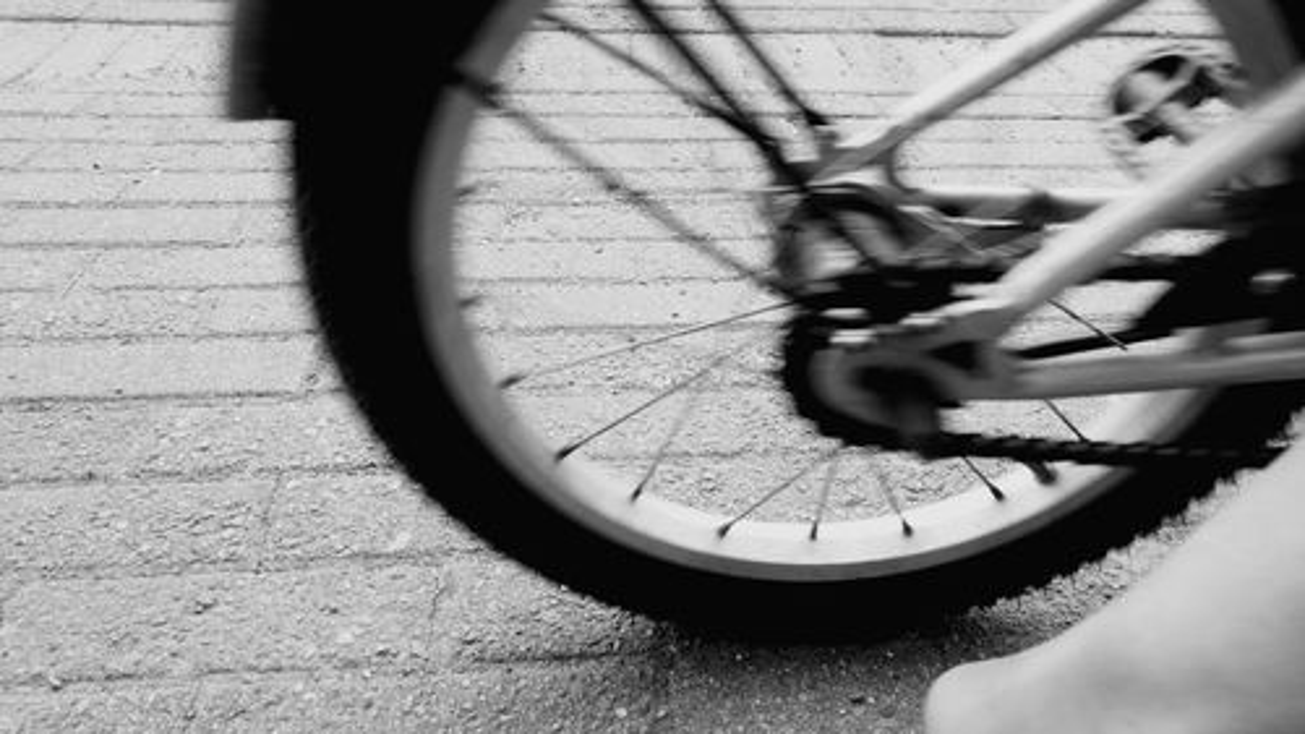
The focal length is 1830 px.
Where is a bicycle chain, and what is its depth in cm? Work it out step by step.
Position in the image: (1013, 442)
Opposite edges: (789, 359), (1280, 447)
Size in the image = √((1280 - 789)² + (447 - 359)²) = 499 px
Physical size ≈ 23.1 cm
Depth = focal length · physical size / size in the image = 1830 · 23.1 / 499 = 84.7 cm
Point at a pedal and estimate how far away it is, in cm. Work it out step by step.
Position in the image: (1167, 100)
Opposite edges: (1107, 142), (1228, 61)
Size in the image = √((1228 - 1107)² + (142 - 61)²) = 146 px
Physical size ≈ 6.5 cm
Depth = focal length · physical size / size in the image = 1830 · 6.5 / 146 = 81.5 cm
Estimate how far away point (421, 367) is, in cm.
79.8
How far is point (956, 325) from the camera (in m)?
0.789
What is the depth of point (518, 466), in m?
0.842
